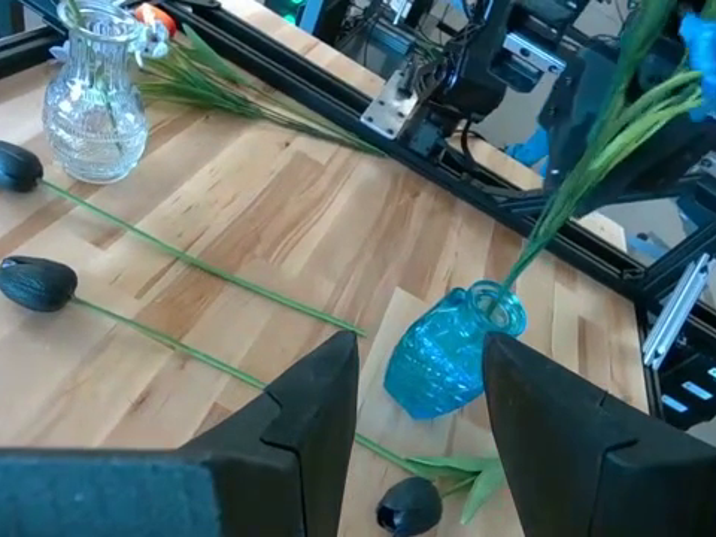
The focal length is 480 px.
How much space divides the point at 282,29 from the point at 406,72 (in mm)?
194

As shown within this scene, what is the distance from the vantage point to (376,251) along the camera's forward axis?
1.680ft

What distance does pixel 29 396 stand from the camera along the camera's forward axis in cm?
30.6

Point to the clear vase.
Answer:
(97, 96)

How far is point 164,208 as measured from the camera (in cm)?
43.9

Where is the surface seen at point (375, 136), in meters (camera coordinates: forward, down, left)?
(0.622, -0.170, -0.023)

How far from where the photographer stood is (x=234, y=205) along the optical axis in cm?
47.4

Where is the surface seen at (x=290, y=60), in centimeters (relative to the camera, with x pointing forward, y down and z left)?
(65.0, -27.7, 8.9)

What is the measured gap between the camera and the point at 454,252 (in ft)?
1.845

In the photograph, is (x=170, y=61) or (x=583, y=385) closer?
(x=583, y=385)

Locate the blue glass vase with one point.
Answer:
(442, 358)

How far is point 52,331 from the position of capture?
1.099ft

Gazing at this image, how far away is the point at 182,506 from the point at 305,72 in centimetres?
67.9

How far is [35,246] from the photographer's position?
368mm

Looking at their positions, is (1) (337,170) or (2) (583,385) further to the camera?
(1) (337,170)

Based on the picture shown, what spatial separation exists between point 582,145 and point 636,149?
0.027 m

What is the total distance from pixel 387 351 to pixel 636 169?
255 millimetres

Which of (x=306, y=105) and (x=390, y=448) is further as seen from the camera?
(x=306, y=105)

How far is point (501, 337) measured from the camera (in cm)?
10.1
